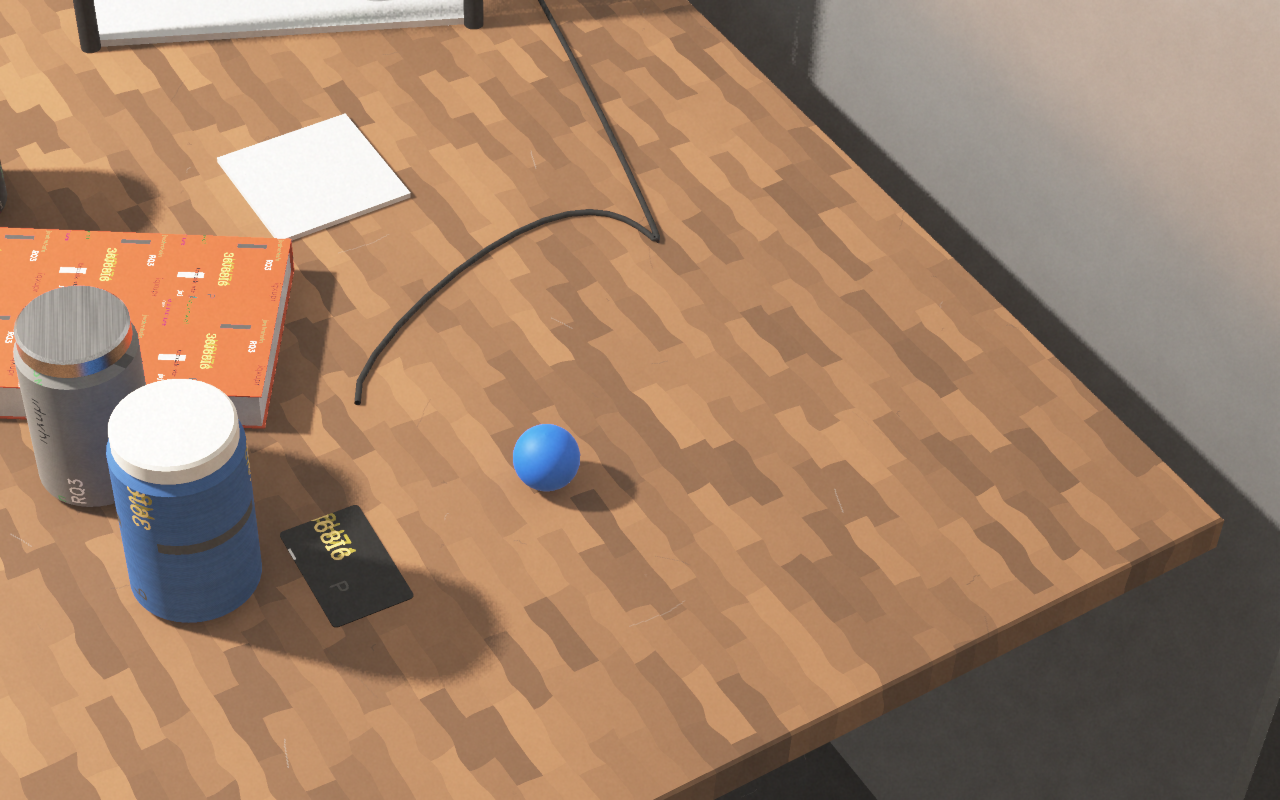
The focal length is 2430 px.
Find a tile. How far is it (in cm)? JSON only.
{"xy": [313, 178], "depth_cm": 175.1}
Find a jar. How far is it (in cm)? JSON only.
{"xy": [184, 500], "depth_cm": 138.3}
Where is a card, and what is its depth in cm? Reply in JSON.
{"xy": [346, 566], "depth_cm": 150.0}
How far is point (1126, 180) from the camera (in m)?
1.66
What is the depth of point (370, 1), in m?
1.90
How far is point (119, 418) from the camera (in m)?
1.39
